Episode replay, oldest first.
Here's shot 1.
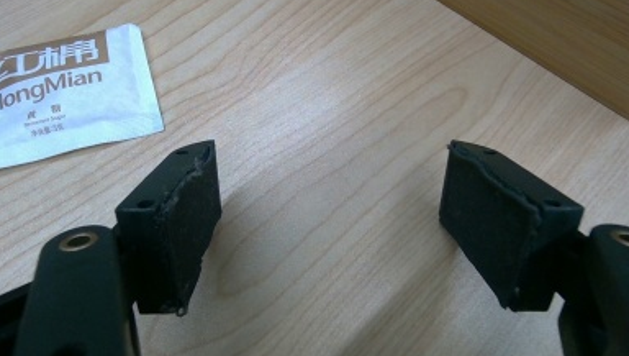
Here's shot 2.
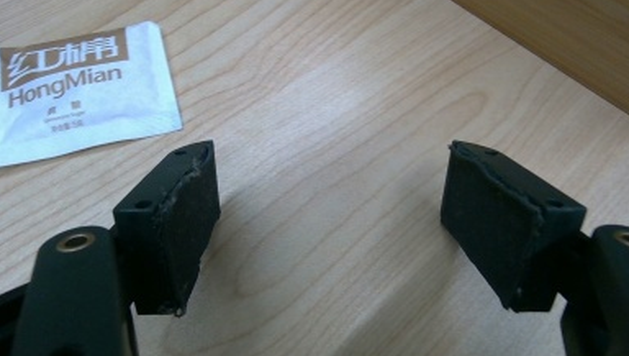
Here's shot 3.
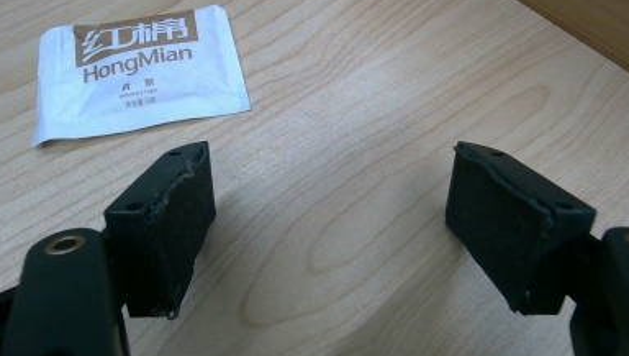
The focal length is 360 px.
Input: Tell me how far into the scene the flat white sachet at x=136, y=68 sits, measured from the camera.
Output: 12 cm
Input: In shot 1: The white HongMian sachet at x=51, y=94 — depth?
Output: 11 cm
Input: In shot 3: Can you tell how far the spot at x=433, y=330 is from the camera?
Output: 9 cm
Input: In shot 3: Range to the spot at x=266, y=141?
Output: 11 cm
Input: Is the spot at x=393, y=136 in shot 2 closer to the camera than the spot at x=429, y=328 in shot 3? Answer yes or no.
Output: No
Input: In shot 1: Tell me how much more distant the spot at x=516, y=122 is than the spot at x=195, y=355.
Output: 3 cm
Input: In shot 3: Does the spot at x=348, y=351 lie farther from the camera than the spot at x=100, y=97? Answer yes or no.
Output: No
